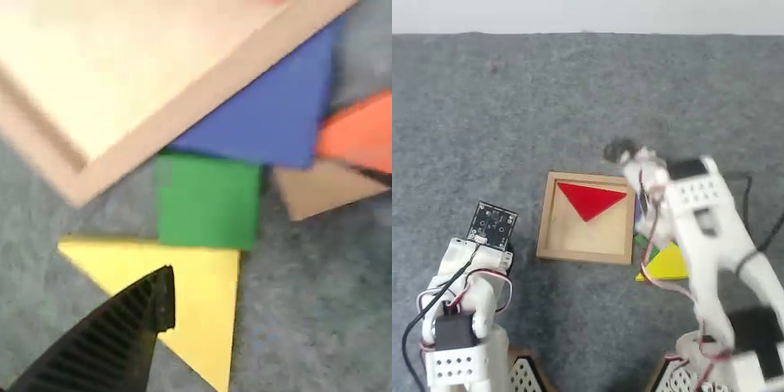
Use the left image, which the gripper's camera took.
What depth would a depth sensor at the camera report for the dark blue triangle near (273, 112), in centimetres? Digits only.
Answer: 13.2
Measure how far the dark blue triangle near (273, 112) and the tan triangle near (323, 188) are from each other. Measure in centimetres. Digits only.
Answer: 3.5
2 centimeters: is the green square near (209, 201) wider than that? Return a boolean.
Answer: True
